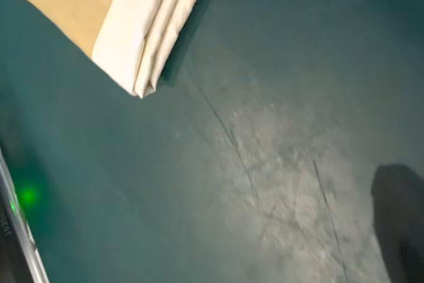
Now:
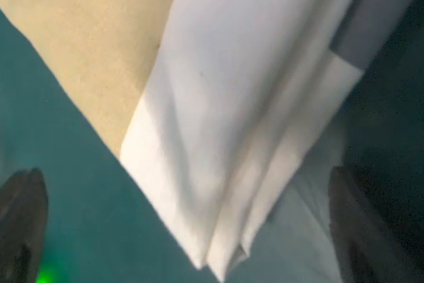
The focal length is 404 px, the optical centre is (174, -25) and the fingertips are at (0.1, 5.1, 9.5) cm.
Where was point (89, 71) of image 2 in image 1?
[76, 12]
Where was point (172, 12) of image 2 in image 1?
out of view
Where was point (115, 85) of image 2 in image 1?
[91, 16]
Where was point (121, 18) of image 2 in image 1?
out of view
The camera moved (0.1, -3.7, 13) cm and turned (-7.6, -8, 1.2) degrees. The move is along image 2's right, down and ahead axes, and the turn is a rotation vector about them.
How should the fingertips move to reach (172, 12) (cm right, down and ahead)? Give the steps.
In image 1: out of view, so can't triangulate
Depth: about 10.7 cm
Right of the camera = (x - centre x) * depth / focal length = (172 - 174) * 10.7 / 404 = -0.1 cm
Down from the camera = (y - centre y) * depth / focal length = (12 - (-25)) * 10.7 / 404 = 1.0 cm
Offset = (right, down, depth) - fingertips = (-0.1, 1.0, 10.7) - (0.1, 5.1, 9.5) = (-0.2, -4.1, 1.2) cm
Between the fingers? no
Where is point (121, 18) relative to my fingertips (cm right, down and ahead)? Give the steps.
In image 1: out of view, so can't triangulate
Depth: about 12.7 cm
Right of the camera = (x - centre x) * depth / focal length = (121 - 174) * 12.7 / 404 = -1.7 cm
Down from the camera = (y - centre y) * depth / focal length = (18 - (-25)) * 12.7 / 404 = 1.4 cm
Offset = (right, down, depth) - fingertips = (-1.7, 1.4, 12.7) - (0.1, 5.1, 9.5) = (-1.8, -3.7, 3.2) cm
Between the fingers? no
